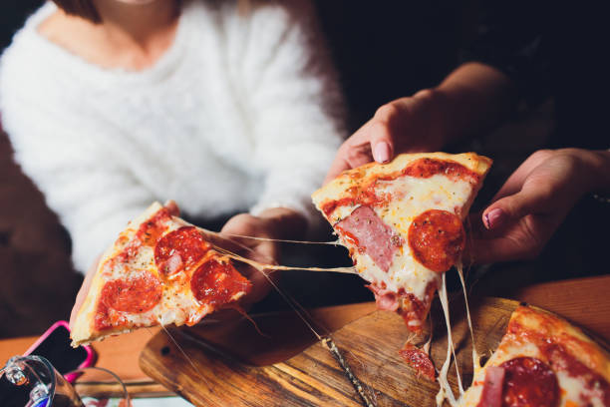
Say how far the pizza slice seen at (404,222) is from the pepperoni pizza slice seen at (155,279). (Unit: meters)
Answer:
0.201 m
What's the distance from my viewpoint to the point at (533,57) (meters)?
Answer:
0.499 m
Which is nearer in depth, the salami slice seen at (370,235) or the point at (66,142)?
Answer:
The salami slice seen at (370,235)
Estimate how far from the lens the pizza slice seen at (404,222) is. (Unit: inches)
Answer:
13.6 in
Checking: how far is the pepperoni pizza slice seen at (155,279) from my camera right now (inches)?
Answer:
14.3 in
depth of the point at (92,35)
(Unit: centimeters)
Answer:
52.4 cm
